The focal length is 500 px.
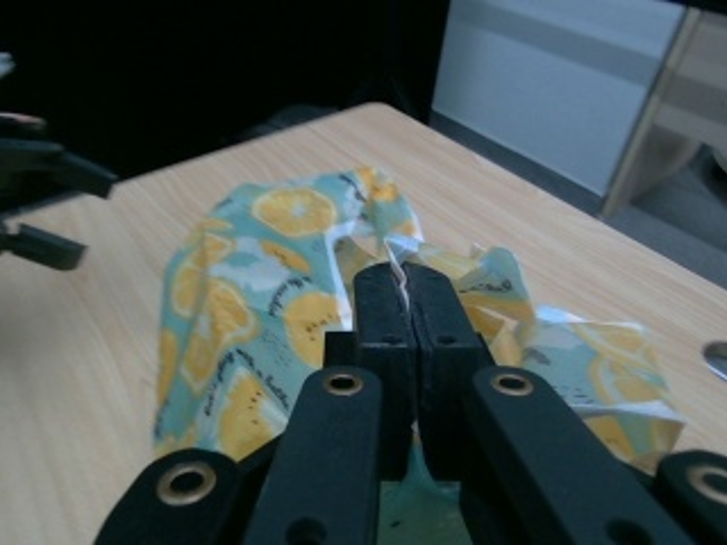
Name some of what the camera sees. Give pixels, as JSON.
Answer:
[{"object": "bag", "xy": [260, 296]}]

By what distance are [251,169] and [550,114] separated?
1.191 m

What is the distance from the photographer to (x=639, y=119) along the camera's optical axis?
4.332ft

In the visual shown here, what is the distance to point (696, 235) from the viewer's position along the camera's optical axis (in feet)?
4.834

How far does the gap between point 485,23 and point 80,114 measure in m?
1.159

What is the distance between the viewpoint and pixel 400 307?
0.095m

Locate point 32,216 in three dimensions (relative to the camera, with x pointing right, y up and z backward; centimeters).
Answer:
(-34.7, 5.9, -50.9)

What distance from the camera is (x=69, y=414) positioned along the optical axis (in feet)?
1.128

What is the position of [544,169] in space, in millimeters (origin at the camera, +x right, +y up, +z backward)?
(579, 332, -1591)

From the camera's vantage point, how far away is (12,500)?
0.300 meters

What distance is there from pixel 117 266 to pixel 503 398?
0.463m

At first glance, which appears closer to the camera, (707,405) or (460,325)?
(460,325)

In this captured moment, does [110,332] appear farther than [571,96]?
No

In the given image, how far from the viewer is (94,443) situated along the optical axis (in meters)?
0.329

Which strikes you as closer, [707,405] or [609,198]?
[707,405]

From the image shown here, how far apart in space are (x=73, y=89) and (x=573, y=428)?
1242 mm

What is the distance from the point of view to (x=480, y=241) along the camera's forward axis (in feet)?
1.648

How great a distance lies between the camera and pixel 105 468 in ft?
1.040
